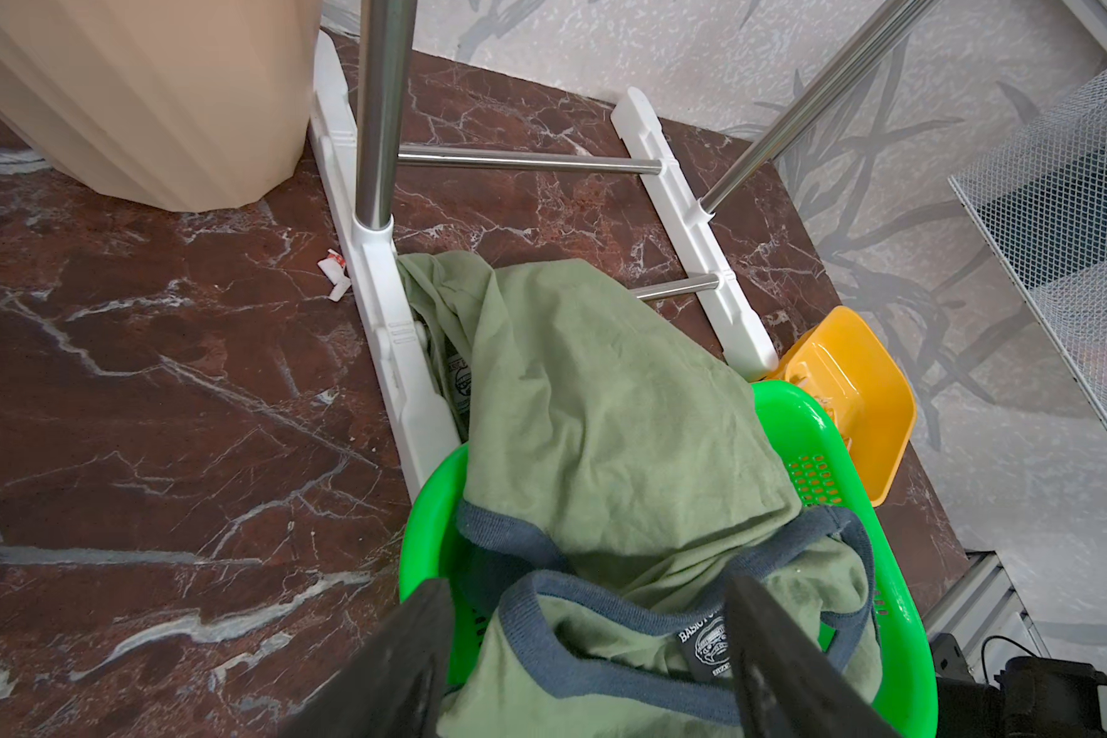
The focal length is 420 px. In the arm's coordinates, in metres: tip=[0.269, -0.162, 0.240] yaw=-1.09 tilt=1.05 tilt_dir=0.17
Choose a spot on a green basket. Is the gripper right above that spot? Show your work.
Green basket: pixel (806, 441)
Where the gripper would land: (419, 603)
Offset right in the image ≈ 0.310 m
Offset up in the image ≈ 0.126 m
Image right, in the arm's axes = (cos(yaw), sin(yaw)) = (cos(-1.09), sin(-1.09)) = (0.462, -0.887)
Image up, in the arm's axes = (-sin(yaw), cos(yaw)) = (0.887, 0.462)
Move = offset right · image right + offset up · image up = 0.310 · (0.462, -0.887) + 0.126 · (0.887, 0.462) = (0.255, -0.217) m
Goal = tip + move = (0.269, -0.162) + (0.255, -0.217) = (0.524, -0.379) m
Distance to move = √(0.255² + (-0.217)²) = 0.335 m
Lined up (within 0.02 m)? 0.335 ≥ 0.02, so no
